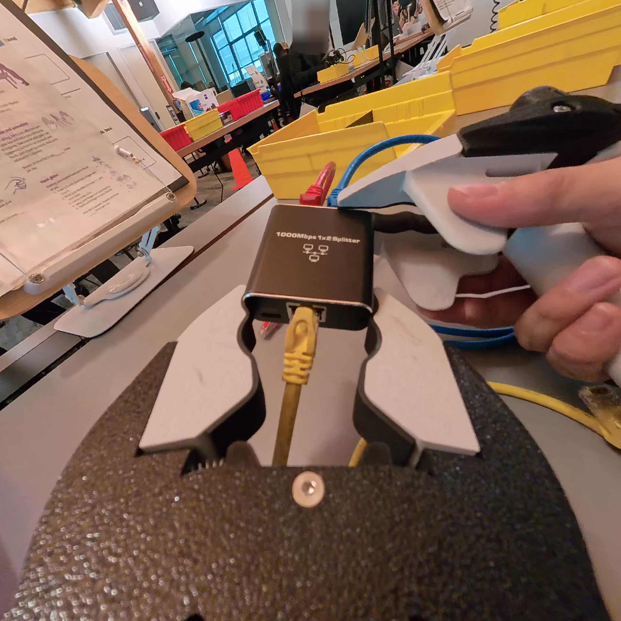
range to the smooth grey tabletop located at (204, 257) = 452 mm
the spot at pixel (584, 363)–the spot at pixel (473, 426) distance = 80 mm
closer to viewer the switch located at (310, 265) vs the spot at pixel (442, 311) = The switch located at (310, 265)
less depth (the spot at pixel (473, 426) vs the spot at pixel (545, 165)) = The spot at pixel (473, 426)
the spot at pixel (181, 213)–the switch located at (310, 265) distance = 4107 mm
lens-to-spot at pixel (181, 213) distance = 3575 mm
